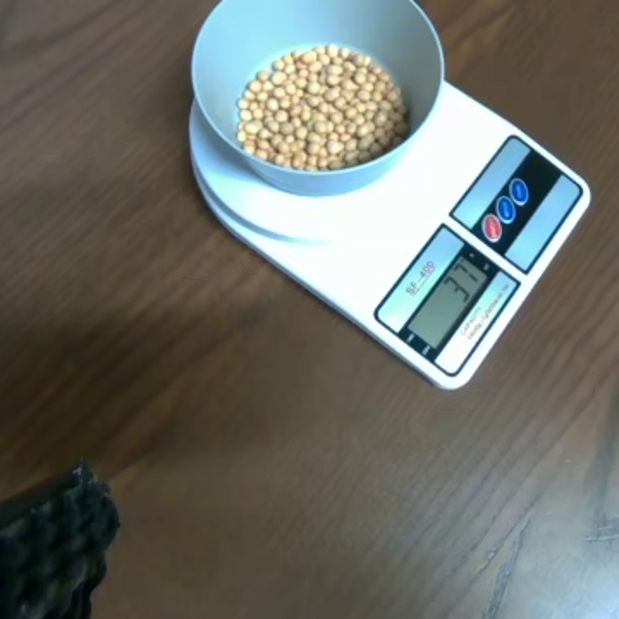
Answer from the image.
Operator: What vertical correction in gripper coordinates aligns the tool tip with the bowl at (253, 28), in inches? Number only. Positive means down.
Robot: -3.0
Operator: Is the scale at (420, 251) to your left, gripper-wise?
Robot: No
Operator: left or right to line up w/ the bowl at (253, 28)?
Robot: left
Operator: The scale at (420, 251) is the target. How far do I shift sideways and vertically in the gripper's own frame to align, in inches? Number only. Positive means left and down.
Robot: [-1.0, 1.4]
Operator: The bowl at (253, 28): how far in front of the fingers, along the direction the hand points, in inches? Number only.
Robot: 10.1
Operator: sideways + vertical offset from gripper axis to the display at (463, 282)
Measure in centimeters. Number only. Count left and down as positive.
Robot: [-4.8, 5.0]
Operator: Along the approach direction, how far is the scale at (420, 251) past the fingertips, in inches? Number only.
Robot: 8.7
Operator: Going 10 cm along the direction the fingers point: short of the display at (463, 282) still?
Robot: Yes
